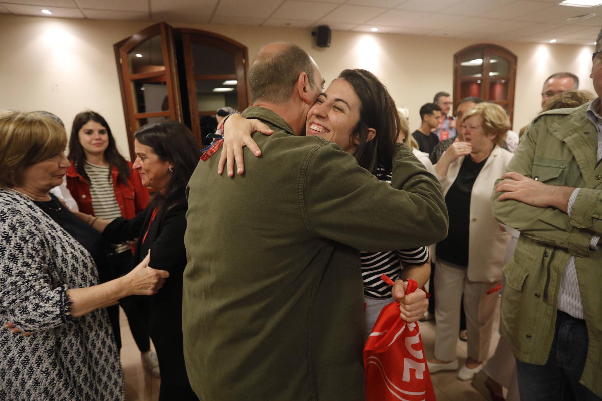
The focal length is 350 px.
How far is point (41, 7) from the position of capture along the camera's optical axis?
13.3 feet

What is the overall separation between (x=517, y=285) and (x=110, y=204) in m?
2.54

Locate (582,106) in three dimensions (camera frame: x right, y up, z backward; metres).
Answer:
(1.08, 0.36, -1.33)

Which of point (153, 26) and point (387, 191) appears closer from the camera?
point (387, 191)

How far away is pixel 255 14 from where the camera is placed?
4.77 m

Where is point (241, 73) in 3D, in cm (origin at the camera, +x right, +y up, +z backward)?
(-93, 198, -538)

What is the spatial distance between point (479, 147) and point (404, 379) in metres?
1.67

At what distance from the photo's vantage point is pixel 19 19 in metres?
4.32

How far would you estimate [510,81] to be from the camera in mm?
7156

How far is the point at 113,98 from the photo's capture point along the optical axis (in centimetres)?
485

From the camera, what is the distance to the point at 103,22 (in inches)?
182

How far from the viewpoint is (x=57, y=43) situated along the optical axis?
178 inches

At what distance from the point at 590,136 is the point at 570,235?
0.38 metres

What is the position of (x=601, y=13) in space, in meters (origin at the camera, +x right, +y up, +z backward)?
(4.80, 2.98, -5.53)

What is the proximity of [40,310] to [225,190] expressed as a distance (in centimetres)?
82

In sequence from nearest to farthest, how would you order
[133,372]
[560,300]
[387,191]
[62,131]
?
[387,191] < [560,300] < [62,131] < [133,372]

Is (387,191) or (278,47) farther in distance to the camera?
(278,47)

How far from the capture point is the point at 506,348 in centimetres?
195

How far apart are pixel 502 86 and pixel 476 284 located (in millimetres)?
6570

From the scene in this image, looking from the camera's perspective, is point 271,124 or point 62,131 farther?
point 62,131

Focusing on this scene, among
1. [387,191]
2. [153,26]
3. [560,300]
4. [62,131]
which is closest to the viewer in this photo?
[387,191]

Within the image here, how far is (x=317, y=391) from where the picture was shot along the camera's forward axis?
3.08 ft

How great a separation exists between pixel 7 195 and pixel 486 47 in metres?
7.87
